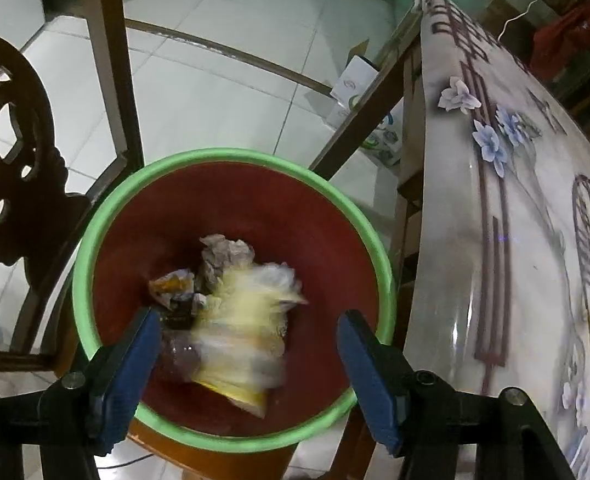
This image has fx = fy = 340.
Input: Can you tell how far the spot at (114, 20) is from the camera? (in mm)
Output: About 235 mm.
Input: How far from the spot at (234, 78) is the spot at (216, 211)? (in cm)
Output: About 100.2 cm.
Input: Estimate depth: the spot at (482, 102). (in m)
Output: About 0.327 m.
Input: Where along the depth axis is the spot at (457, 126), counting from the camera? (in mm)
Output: About 292 mm.
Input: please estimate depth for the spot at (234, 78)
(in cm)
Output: About 116.1 cm.
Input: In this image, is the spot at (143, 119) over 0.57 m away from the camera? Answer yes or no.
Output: Yes.
